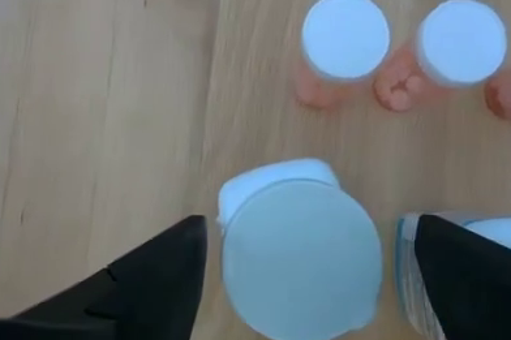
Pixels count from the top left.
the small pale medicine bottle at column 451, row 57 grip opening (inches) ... 0.9
